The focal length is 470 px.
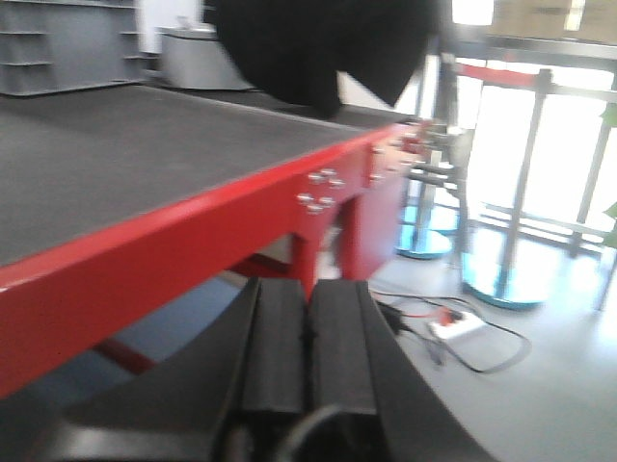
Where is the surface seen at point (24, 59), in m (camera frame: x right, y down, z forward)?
(-0.631, -0.339, 1.076)

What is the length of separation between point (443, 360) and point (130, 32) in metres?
1.310

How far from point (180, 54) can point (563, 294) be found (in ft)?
5.531

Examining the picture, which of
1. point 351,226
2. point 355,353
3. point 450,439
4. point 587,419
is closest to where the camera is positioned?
point 450,439

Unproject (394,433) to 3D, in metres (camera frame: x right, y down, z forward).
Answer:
(0.013, 0.032, 0.067)

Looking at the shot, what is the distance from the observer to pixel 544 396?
1.337 meters

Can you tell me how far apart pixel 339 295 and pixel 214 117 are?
0.955m

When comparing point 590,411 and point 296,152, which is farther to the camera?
point 590,411

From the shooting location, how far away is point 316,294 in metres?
0.118

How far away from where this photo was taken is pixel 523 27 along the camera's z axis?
1491 mm

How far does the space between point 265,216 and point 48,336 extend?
0.314 m

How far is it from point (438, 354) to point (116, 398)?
1.538m

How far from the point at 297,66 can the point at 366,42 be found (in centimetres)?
16.8

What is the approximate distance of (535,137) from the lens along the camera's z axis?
1690 millimetres

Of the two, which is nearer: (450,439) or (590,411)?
(450,439)

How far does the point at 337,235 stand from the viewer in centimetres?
101.7

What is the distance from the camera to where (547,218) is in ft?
7.373

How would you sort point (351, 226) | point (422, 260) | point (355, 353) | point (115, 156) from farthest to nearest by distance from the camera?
1. point (422, 260)
2. point (351, 226)
3. point (115, 156)
4. point (355, 353)

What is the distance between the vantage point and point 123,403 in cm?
6.7

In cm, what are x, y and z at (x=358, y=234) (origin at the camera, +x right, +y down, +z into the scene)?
(11.9, 5.6, 100.1)

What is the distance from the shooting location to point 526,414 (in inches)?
49.91

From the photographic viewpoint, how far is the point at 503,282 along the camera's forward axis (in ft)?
6.376

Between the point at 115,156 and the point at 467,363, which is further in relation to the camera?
the point at 467,363
